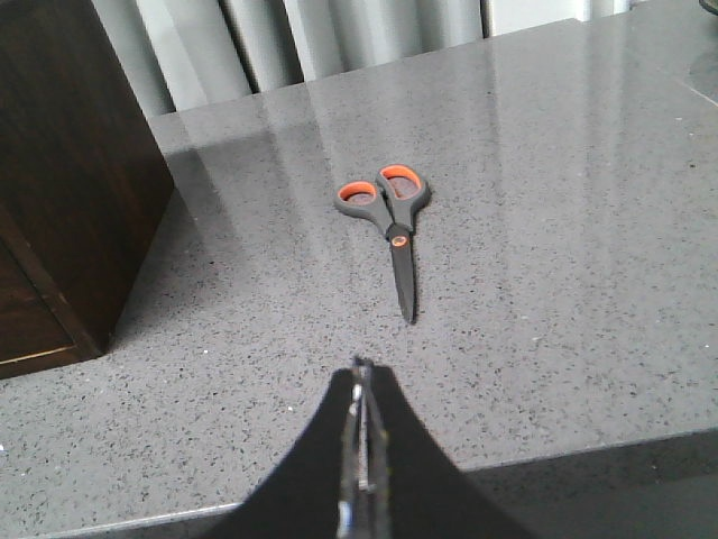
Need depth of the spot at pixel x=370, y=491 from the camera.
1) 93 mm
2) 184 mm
1
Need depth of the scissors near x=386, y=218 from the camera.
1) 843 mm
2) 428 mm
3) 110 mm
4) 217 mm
2
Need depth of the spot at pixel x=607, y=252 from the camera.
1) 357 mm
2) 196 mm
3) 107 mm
1
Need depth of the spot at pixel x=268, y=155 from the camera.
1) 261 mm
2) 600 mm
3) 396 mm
2
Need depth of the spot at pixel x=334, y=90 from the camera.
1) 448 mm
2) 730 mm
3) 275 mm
2
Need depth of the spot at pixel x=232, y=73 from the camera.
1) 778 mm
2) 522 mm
1
